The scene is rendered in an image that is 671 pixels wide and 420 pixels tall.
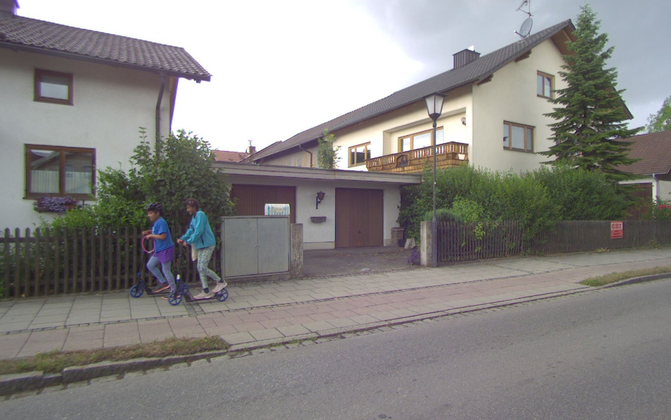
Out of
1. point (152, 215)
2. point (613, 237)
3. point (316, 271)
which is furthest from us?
point (613, 237)

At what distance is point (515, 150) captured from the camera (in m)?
18.8

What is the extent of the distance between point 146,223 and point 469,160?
14.3 meters

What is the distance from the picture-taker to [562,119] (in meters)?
16.6

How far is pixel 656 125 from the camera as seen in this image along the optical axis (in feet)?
129

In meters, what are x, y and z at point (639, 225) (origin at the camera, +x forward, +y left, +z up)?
(15.50, -12.13, -0.60)

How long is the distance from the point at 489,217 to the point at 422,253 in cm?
378

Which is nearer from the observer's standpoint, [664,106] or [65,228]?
[65,228]

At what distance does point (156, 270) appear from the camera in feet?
20.0

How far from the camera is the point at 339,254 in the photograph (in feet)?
40.0

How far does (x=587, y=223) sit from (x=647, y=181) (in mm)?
27157

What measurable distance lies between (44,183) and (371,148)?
17.1 m

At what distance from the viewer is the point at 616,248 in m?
14.1

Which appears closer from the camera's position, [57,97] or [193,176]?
[193,176]

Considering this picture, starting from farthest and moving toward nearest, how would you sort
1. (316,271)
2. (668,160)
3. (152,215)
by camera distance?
(668,160), (316,271), (152,215)

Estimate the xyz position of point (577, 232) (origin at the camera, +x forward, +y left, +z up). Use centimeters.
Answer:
(1323, -826, -75)

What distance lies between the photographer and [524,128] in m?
19.8

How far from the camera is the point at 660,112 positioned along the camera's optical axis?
39.4 meters

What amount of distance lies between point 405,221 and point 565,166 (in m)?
6.55

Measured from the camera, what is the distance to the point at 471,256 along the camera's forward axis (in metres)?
10.7

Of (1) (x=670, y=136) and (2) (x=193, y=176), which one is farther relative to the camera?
(1) (x=670, y=136)

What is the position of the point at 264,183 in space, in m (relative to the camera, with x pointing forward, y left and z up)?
(13.58, 2.51, 0.89)

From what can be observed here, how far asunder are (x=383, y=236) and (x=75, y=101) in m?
11.4
